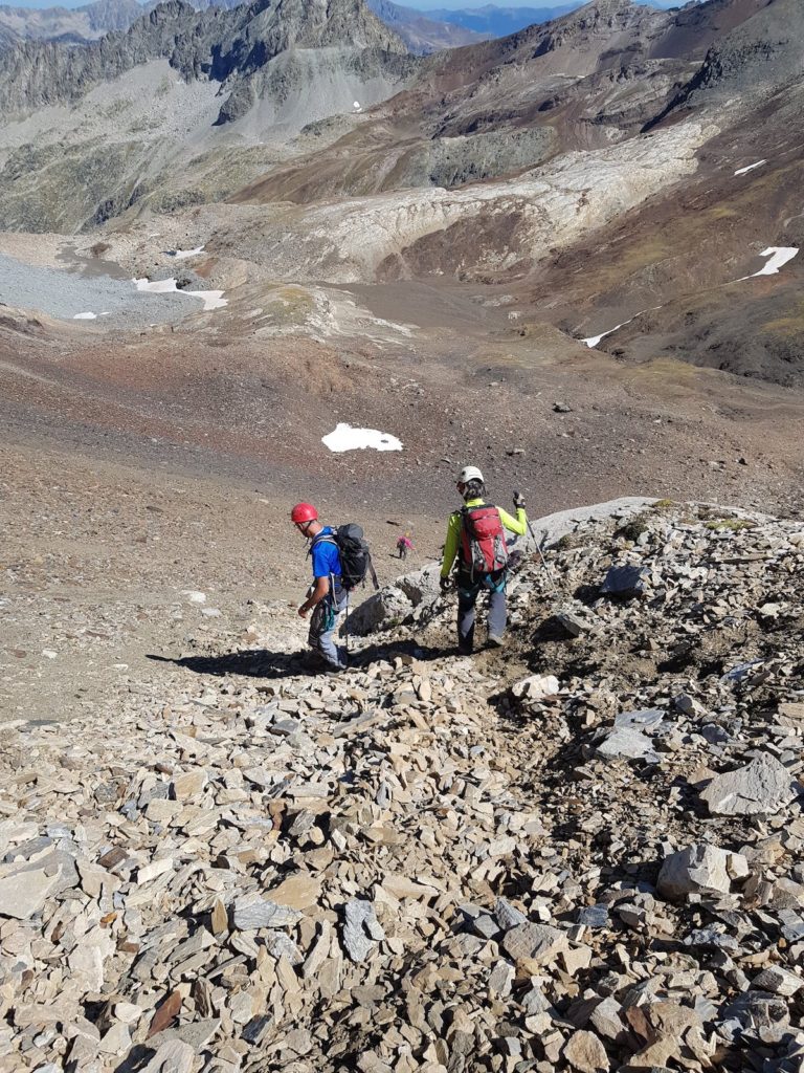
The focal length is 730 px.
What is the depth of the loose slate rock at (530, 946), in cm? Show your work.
Opposite edges: (503, 937), (567, 947)
True size: about 36.7 cm
Size in the image = sqrt((567 - 503)^2 + (947 - 937)^2) = 65 px
Depth = focal length * true size / size in the image = 730 * 36.7 / 65 = 412.2 cm
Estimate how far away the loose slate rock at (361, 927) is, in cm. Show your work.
Opposite edges: (361, 899), (361, 963)
True size: about 39.0 cm
Size in the image = 963 - 899 = 64 px
Depth = focal length * true size / size in the image = 730 * 39.0 / 64 = 444.8 cm
